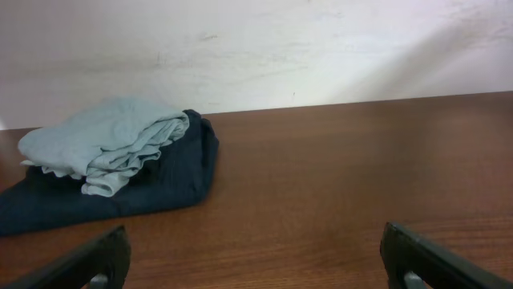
the dark cloth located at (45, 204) left or right of hand: left
sensor-to-dark cloth distance: 312mm
finger-to-grey garment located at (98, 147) gap: 299mm
